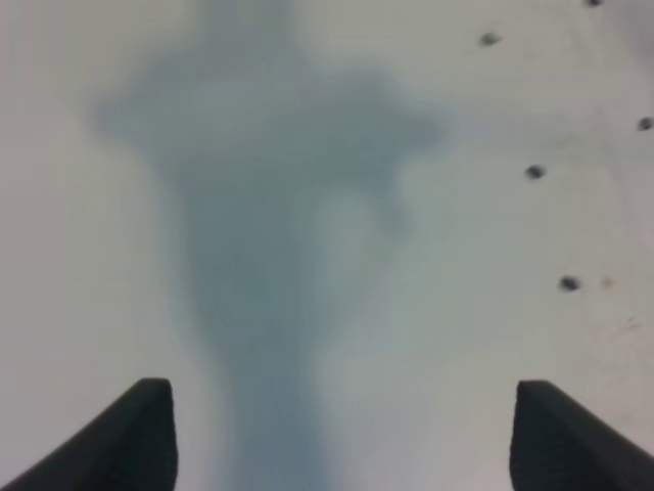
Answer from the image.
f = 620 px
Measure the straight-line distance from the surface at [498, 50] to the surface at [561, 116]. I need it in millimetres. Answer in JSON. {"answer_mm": 50}
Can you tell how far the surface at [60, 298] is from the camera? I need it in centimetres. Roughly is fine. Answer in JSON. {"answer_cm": 36}
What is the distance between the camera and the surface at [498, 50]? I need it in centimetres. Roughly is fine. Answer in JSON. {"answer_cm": 34}
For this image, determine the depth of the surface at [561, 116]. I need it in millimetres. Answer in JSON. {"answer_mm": 338}
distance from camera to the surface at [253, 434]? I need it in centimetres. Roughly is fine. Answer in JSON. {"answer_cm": 35}
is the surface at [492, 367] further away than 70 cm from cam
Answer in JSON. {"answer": false}
